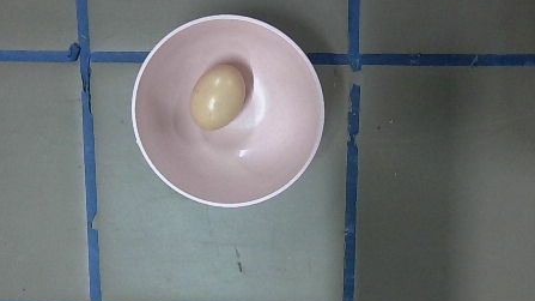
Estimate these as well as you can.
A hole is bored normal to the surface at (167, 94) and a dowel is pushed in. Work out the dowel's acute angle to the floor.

Around 33 degrees.

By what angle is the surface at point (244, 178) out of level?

Around 68 degrees.

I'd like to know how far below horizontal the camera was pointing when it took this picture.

Around 79 degrees.

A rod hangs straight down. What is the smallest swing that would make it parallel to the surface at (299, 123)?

Around 29 degrees.

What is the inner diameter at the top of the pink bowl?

Around 13.9 cm.

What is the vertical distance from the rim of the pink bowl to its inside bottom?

Around 6.3 cm.

